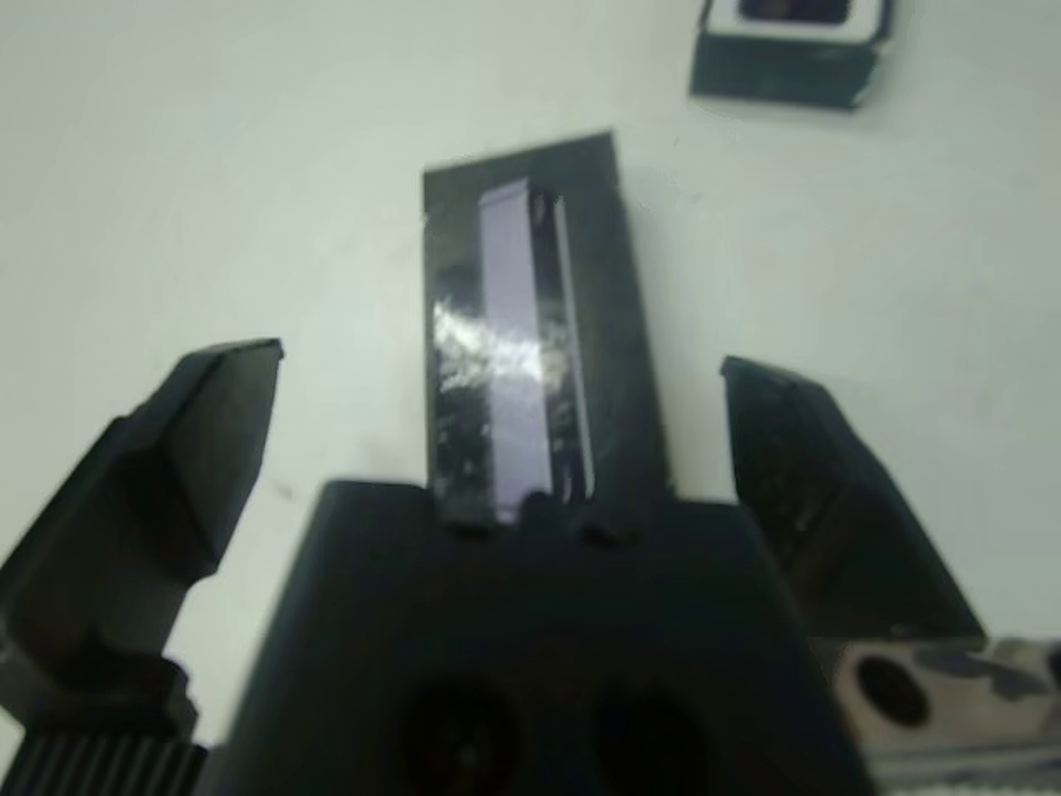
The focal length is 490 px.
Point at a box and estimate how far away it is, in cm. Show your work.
Position in the image: (542, 405)
Edges: (428, 356), (644, 320)
Span in pixels = √((644 − 428)² + (356 − 320)²) = 219 px
Real span ≈ 4.9 cm
Depth = focal length × real span ÷ span in pixels = 490 × 4.9 ÷ 219 = 11.0 cm
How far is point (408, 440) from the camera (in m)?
0.141
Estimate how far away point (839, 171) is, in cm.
13.5
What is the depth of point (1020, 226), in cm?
12.1
